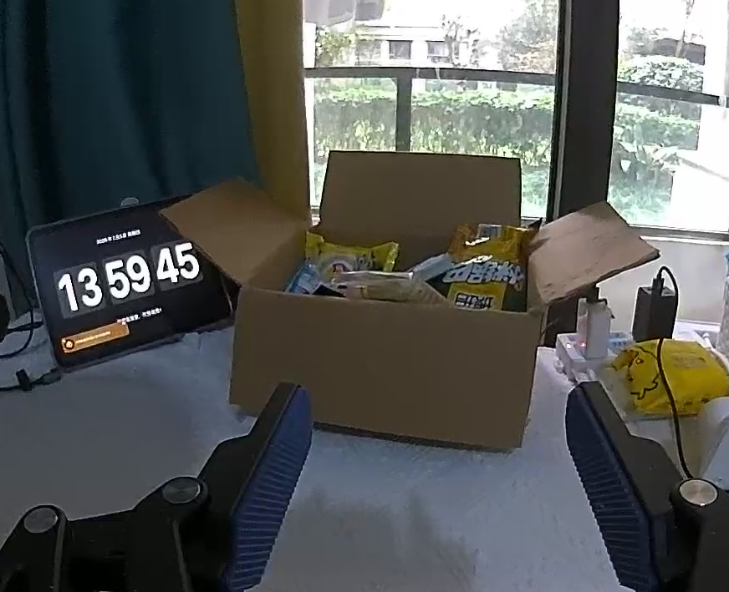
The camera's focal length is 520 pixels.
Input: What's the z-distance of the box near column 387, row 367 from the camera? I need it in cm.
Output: 42.5 cm
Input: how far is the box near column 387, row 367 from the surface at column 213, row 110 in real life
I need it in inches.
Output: 15.2 in
